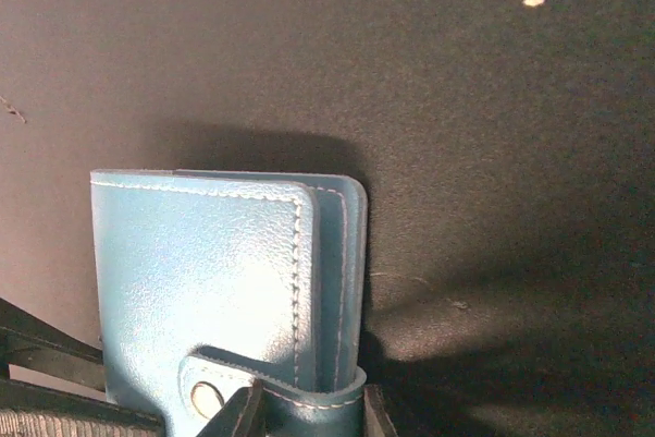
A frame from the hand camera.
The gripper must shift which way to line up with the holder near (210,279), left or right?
My answer: left.
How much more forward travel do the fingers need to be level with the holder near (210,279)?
Approx. 0.015 m.
